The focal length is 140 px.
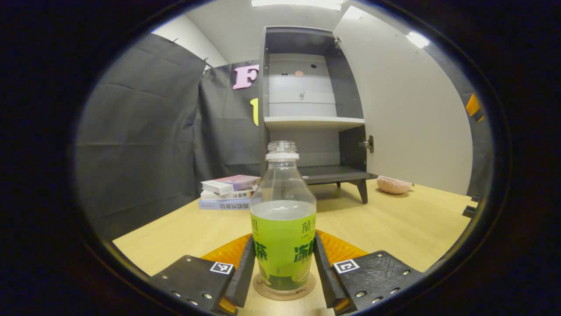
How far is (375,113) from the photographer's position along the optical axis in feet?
1.100

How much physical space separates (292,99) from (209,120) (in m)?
0.701

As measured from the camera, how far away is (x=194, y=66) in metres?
0.895

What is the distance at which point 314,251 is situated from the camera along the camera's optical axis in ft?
0.344

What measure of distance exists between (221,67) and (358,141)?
154.5 centimetres

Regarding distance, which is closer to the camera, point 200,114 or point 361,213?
point 361,213

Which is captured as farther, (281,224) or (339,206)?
(339,206)

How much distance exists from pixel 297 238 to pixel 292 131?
577mm

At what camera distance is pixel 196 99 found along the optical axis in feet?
3.213

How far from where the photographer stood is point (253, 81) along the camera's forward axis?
42.51 inches

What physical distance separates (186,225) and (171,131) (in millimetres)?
788

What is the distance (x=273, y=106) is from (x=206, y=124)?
2.061 ft

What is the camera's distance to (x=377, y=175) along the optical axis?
38.7cm

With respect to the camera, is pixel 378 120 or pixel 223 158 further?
pixel 223 158

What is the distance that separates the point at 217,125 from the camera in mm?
973

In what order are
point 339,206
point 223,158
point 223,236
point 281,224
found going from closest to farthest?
point 281,224
point 223,236
point 339,206
point 223,158

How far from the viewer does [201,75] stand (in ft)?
3.373

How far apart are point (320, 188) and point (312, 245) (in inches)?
25.36

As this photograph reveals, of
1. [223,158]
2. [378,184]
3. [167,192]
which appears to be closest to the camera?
[378,184]

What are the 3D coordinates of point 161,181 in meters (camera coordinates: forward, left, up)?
(0.636, 0.752, -0.157)

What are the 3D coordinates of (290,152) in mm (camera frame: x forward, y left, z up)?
(123, -9, 7)

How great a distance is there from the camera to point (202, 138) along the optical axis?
0.951 m

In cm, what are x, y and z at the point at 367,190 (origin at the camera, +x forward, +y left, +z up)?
(58.6, -43.5, -17.8)
